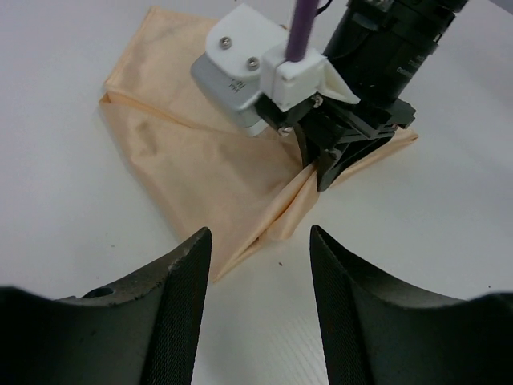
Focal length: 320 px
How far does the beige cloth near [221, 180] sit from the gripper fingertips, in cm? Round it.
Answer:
15 cm.
